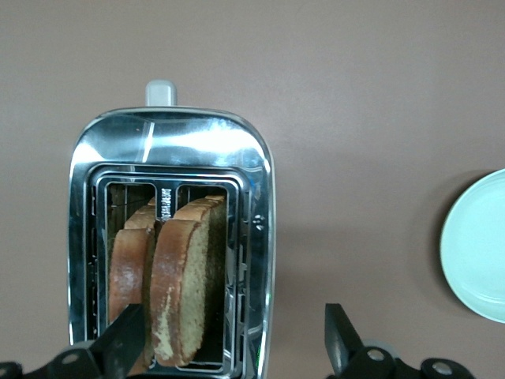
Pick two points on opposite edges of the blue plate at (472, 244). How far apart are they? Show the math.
Real span ≈ 15.7 cm
Edges: (472, 185), (472, 309)
Apparent span = 309 − 185 = 124 px
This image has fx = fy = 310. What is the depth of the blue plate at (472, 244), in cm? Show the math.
Distance from the camera = focal length × real span / apparent span = 310 × 15.7 / 124 = 39.2 cm
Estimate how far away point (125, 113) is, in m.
0.215
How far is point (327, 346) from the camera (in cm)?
14.3
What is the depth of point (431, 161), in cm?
38.7
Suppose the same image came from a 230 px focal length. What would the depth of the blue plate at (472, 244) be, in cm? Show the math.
Distance from the camera = focal length × real span / apparent span = 230 × 15.7 / 124 = 29.1 cm
